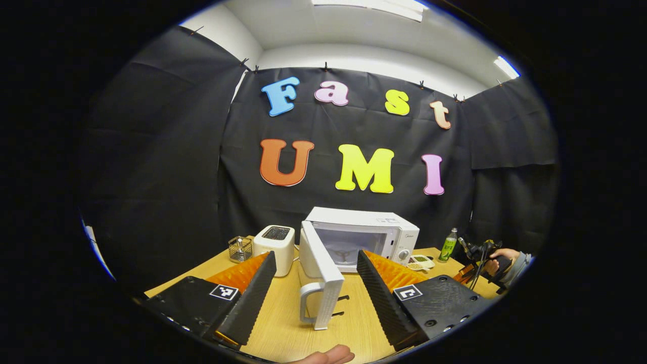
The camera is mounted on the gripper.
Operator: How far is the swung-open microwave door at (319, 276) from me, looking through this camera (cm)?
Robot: 22.3 cm
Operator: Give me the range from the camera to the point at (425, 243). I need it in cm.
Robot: 82.3 cm
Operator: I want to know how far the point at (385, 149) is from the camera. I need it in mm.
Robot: 890 mm
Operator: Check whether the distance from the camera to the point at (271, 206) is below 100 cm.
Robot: yes
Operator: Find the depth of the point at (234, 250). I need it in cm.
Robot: 50.1 cm
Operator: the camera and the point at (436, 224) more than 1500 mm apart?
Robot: no
